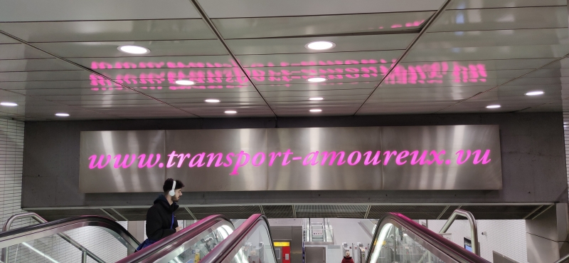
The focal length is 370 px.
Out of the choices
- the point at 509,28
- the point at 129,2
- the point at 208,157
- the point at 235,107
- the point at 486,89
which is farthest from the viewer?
the point at 208,157

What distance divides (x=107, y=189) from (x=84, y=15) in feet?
16.6

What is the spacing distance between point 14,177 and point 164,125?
269cm

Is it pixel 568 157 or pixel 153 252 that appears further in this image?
pixel 568 157

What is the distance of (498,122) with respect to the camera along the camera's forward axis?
6.26 metres

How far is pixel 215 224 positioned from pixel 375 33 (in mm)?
2371

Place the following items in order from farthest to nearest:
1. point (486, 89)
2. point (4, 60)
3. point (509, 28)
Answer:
point (486, 89) > point (4, 60) > point (509, 28)

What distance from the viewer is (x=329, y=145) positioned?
6.21 m

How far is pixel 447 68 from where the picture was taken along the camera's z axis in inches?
126

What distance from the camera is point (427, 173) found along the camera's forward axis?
6062mm

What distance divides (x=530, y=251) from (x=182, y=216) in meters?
6.30

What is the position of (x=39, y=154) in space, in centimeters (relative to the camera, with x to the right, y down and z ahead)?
(-444, 41, 665)

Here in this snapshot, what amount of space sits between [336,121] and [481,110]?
94.2 inches

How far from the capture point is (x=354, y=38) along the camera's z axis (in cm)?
237

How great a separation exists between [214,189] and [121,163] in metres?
1.67

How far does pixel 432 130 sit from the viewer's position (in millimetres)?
6082

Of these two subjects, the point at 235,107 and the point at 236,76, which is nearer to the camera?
the point at 236,76

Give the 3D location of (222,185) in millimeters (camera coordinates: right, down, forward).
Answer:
(-1058, 919, 6242)

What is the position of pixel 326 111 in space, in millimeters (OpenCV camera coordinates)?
(687, -323, 5957)

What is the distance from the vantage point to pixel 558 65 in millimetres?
3119

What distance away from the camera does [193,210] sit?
21.8 ft

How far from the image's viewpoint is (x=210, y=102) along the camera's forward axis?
486 centimetres

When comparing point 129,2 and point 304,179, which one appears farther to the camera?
point 304,179
